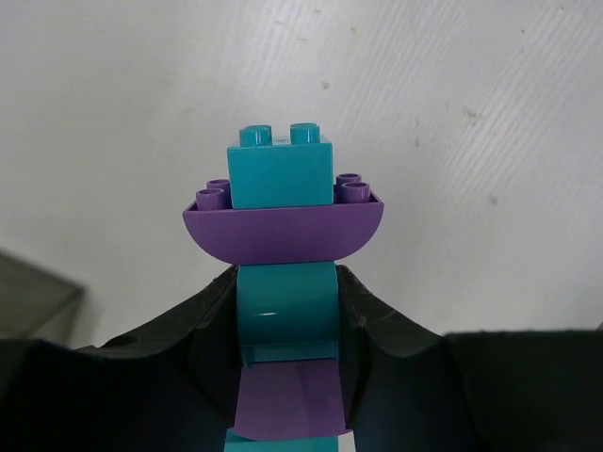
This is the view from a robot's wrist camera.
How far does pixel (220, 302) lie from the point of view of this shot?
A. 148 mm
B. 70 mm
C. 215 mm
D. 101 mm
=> D
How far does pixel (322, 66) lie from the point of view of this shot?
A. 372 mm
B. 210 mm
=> B
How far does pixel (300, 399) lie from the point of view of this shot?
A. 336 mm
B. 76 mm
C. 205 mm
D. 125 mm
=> D
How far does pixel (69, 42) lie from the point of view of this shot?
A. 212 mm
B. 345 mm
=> A
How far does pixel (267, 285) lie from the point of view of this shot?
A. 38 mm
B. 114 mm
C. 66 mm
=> B
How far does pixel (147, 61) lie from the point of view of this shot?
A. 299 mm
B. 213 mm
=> B
